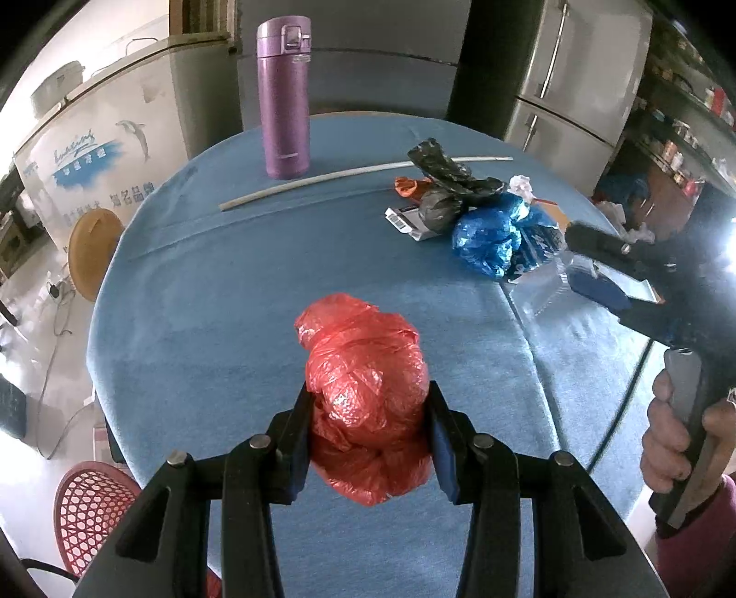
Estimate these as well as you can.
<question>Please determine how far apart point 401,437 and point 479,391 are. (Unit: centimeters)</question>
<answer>approx. 13.5cm</answer>
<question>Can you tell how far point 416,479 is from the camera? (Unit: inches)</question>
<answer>approx. 3.6in</answer>
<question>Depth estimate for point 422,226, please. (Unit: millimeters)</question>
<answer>approx. 282mm</answer>
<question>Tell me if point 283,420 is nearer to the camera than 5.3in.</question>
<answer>yes</answer>
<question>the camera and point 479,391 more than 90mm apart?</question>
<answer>yes</answer>
